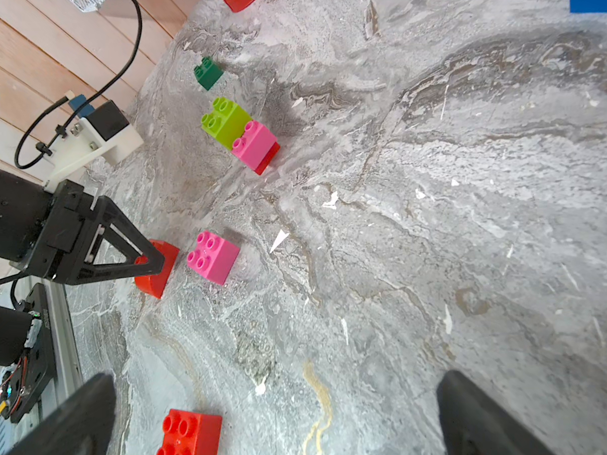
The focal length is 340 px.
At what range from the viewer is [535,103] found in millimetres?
191

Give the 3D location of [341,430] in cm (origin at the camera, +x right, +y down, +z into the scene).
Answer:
(1.8, 9.7, 18.5)

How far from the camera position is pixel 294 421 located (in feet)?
0.659

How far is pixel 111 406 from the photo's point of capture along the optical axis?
9.5 cm

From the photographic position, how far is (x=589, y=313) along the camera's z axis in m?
0.148

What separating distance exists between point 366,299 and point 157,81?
23.26 inches

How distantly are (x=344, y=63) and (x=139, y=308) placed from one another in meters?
0.299

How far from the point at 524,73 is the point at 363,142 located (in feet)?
0.336

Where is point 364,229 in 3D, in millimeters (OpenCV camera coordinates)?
(39, 0, 223)

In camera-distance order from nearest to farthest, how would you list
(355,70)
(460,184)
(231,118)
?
(460,184) → (231,118) → (355,70)

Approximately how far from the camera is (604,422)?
136 millimetres

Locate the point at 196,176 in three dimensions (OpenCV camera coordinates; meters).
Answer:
(-0.124, -0.056, 0.376)

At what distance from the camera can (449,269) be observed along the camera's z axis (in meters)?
0.185

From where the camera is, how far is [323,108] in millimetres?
294

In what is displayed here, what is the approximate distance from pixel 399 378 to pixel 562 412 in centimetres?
6.3

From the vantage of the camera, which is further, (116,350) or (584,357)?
(116,350)

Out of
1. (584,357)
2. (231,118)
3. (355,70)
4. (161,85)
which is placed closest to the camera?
(584,357)

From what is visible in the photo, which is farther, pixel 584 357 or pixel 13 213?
pixel 13 213

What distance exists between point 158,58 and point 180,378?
0.621m

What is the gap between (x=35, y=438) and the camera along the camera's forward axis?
0.070 meters

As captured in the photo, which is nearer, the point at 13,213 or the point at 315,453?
the point at 315,453

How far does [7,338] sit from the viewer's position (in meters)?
0.399

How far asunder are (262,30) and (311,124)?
0.215m
